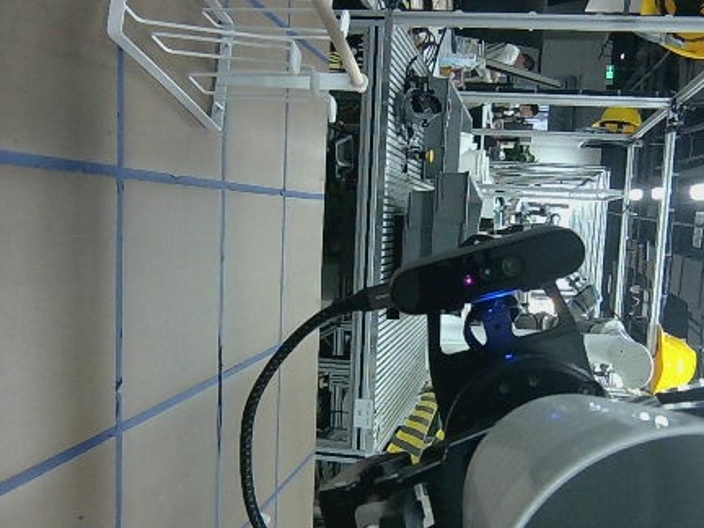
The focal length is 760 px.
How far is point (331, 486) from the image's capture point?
9.84 inches

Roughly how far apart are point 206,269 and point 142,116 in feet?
0.71

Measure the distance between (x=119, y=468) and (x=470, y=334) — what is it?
52.2cm

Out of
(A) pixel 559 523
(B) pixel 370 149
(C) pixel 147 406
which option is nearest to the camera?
(A) pixel 559 523

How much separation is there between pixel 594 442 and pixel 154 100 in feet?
2.30

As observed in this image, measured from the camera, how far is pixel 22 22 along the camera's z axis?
57.1 cm

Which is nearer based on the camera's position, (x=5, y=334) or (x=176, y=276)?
(x=5, y=334)

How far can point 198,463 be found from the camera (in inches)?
35.70

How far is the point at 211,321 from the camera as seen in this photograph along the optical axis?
92.5cm

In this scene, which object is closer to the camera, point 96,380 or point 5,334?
point 5,334

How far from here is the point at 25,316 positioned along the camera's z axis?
0.59m

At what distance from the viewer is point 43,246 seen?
606 mm

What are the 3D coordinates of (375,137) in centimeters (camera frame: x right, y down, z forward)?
(5.9, -30.5, 185.7)

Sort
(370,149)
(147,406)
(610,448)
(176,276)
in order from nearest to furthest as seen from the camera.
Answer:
1. (610,448)
2. (147,406)
3. (176,276)
4. (370,149)

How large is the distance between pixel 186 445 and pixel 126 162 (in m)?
0.34

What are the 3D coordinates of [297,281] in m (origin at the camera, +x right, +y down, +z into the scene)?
(-0.089, 0.029, 1.262)

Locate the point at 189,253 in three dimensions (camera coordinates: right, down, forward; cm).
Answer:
(-17.9, -1.1, 86.0)

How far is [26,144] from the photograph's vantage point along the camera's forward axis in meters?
0.58

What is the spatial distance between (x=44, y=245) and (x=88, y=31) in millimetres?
183

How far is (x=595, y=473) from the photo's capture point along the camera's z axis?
0.657 ft

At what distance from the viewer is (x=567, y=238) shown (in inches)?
12.46

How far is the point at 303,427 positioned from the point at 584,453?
4.085 feet

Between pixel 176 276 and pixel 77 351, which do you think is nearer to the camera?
pixel 77 351
